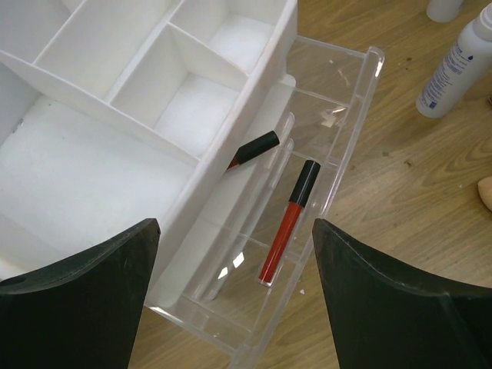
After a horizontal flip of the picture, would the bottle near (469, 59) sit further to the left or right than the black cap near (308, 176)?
left
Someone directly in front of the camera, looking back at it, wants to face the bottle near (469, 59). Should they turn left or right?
left
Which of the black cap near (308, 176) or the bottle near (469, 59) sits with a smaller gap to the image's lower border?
the black cap
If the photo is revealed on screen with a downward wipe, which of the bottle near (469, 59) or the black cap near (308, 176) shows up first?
the bottle
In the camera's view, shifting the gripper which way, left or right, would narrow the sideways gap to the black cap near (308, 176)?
right
